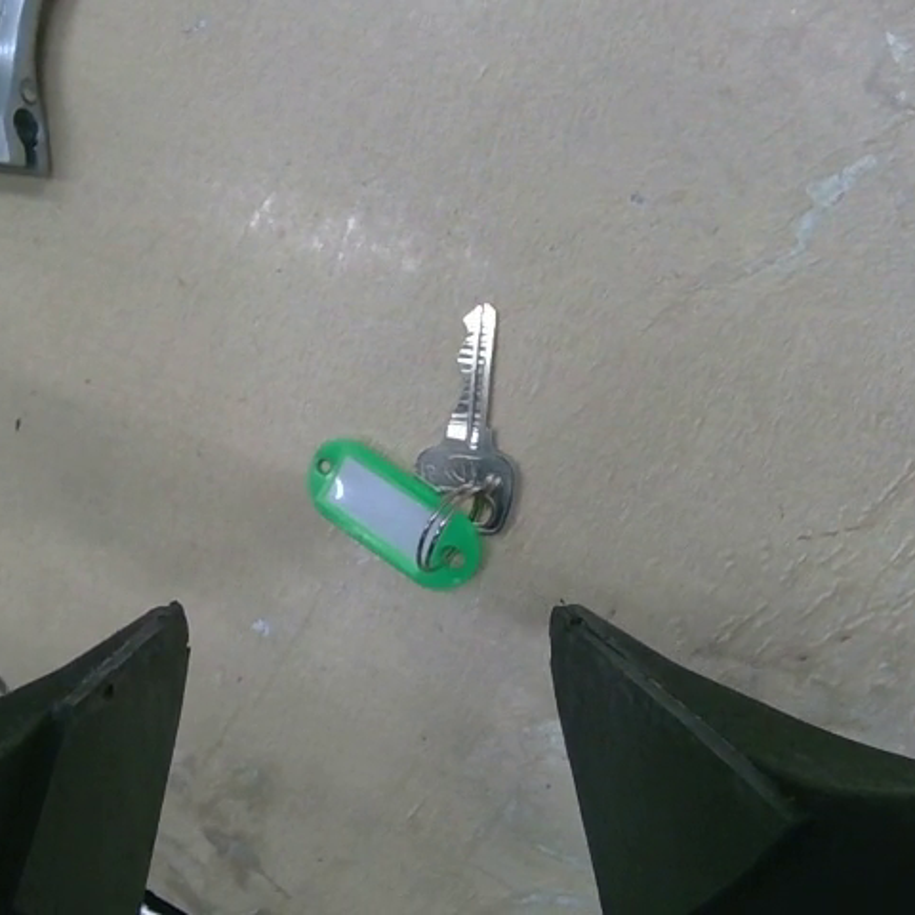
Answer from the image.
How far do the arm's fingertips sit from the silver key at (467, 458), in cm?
about 5.8 cm
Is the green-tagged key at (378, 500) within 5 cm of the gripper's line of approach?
yes
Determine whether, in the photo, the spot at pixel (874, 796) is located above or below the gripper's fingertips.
below
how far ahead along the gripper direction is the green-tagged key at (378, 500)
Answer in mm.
about 49 mm
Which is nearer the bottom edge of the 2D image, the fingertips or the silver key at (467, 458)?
the fingertips
